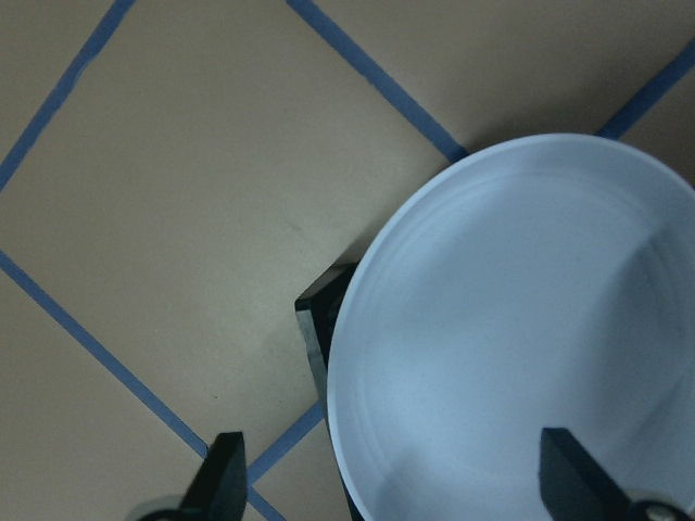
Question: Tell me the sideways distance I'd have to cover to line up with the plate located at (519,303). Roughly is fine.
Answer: 7 cm right.

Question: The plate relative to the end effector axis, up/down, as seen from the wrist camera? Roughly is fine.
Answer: 3 cm up.

